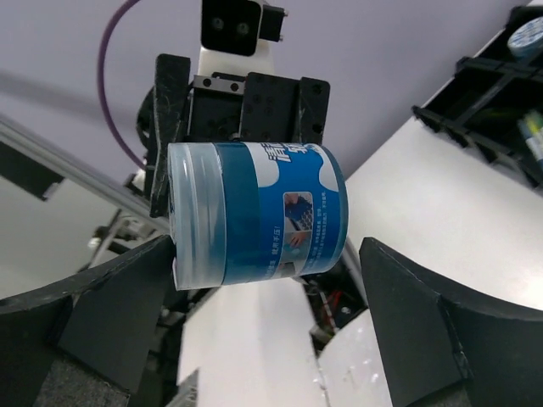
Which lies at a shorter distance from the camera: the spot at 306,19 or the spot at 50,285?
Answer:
The spot at 50,285.
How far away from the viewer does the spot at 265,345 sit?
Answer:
0.709 m.
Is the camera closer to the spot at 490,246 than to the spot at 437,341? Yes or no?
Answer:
No.
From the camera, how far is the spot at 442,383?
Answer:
0.074 m.
